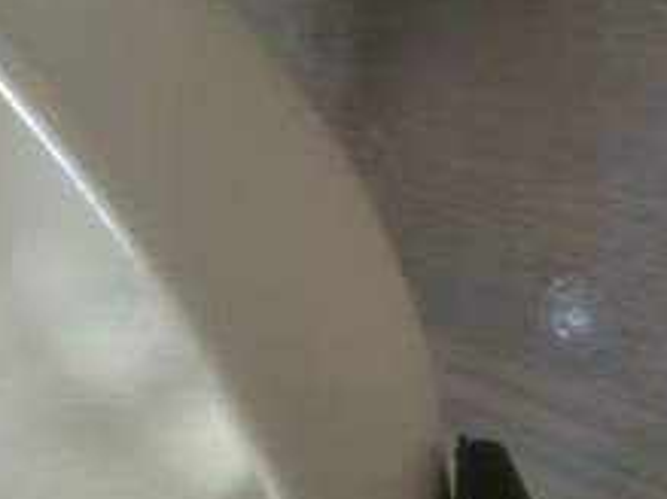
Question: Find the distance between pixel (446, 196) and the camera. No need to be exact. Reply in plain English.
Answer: Somewhere near 7 in.

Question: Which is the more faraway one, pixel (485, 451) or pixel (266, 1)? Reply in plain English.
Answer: Looks like pixel (266, 1).

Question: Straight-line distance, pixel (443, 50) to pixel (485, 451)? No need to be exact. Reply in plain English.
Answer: Close to 4 in.

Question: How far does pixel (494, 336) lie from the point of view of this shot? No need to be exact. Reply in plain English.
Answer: 7 in, roughly.

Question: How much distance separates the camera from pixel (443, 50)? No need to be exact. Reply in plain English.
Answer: It's about 7 in away.

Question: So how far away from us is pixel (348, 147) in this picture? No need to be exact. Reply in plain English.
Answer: 7 in from the camera.

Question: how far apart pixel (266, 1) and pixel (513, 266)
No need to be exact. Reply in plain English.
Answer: Around 3 in.

